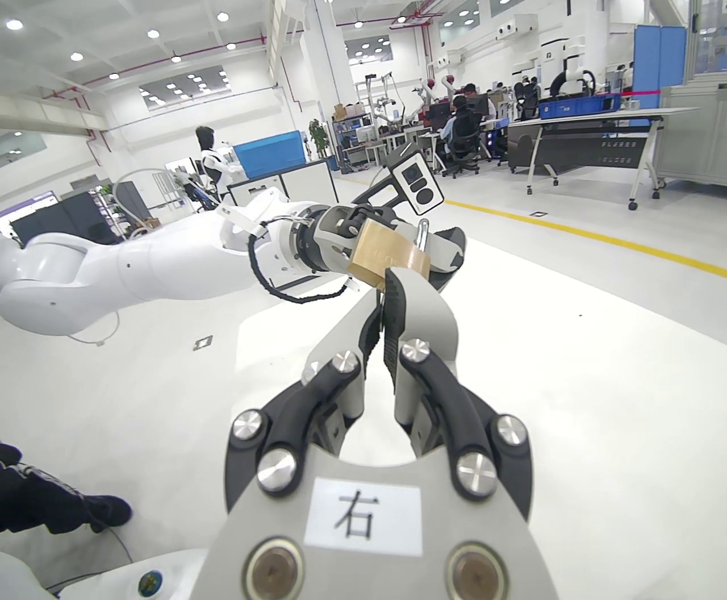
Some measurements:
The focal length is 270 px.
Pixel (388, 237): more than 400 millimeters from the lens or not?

no

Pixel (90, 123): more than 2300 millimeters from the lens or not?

yes

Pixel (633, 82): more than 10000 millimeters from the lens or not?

no

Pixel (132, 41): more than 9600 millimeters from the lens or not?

no

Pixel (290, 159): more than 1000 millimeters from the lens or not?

yes

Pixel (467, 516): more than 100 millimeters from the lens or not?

no

